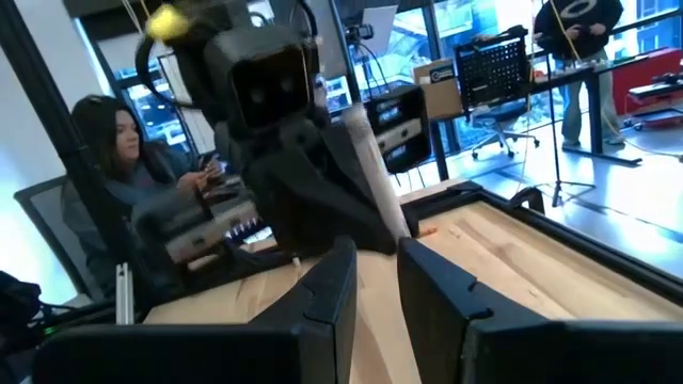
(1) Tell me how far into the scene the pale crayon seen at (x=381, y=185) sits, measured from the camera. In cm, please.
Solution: 13.4 cm.
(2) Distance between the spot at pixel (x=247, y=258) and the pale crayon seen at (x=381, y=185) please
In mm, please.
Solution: 641 mm.
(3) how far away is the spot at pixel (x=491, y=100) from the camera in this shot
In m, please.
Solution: 2.279 m.
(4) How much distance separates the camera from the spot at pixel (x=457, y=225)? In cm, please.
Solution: 67.7 cm.
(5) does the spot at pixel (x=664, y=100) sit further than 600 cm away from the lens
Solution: No.
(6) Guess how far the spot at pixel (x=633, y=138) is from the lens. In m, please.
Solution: 3.123 m.
